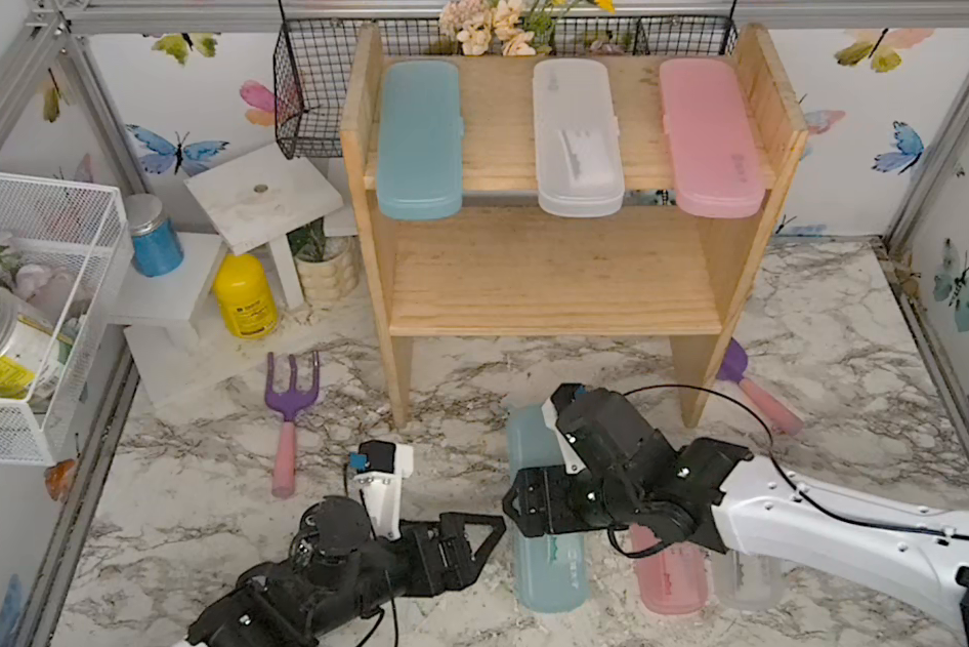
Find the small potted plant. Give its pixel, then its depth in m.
(326, 264), 1.087 m
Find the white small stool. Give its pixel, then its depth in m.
(259, 196), 0.970 m
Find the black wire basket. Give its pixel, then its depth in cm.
(311, 55), 97.8 cm
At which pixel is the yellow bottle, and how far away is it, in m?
(248, 301), 1.037 m
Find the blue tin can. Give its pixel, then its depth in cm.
(157, 246), 95.1 cm
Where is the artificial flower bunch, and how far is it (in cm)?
(494, 23), 82.5 cm
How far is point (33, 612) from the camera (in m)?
0.92
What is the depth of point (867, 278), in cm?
119.5
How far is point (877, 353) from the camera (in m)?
1.10
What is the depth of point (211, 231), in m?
0.95
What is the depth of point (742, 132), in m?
0.71
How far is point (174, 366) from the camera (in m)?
1.07
